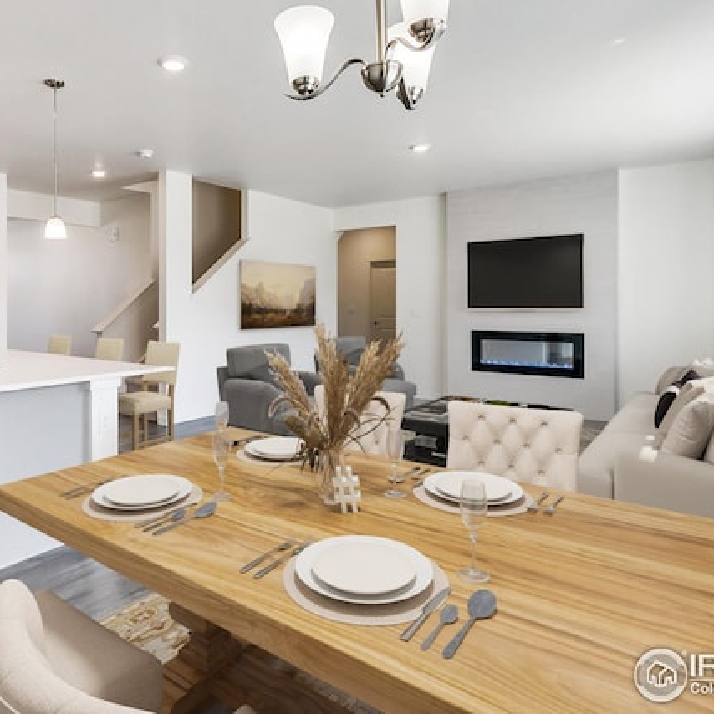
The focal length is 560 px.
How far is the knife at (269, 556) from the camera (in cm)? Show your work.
Edges: (239, 572), (295, 541)
Real span across the view: about 13.2 cm
Span in pixels = sqrt((295 - 239)^2 + (572 - 541)^2) = 64 px
Depth = focal length * real span / span in pixels = 560 * 13.2 / 64 = 115.5 cm
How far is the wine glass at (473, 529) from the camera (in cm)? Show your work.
Edges: (473, 478), (476, 583)
Real span across the view: about 19.5 cm
Span in pixels = sqrt((476 - 473)^2 + (583 - 478)^2) = 105 px
Depth = focal length * real span / span in pixels = 560 * 19.5 / 105 = 104.0 cm
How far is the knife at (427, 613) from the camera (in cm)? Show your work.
Edges: (450, 587), (400, 640)
Real span across the view: about 12.1 cm
Span in pixels = sqrt((450 - 400)^2 + (640 - 587)^2) = 73 px
Depth = focal length * real span / span in pixels = 560 * 12.1 / 73 = 92.8 cm
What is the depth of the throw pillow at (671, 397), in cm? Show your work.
Edges: (695, 370), (653, 421)
Real span across the view: about 42.3 cm
Span in pixels = sqrt((695 - 653)^2 + (421 - 370)^2) = 66 px
Depth = focal length * real span / span in pixels = 560 * 42.3 / 66 = 358.9 cm
